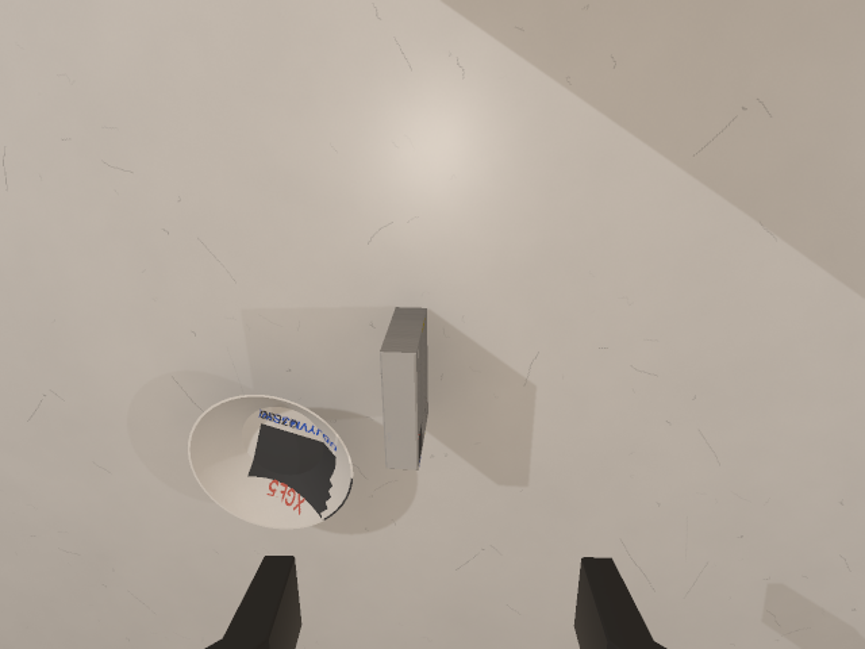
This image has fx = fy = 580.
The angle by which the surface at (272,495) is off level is 45°.
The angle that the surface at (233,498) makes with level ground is 48°.
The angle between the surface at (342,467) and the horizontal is 48°.
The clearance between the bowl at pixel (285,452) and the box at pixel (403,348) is 22 millimeters.
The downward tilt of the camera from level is 64°.
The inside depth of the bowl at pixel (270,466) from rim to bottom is 19 millimeters.
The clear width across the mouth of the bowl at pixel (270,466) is 79 millimeters.
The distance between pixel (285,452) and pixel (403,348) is 111 millimeters.
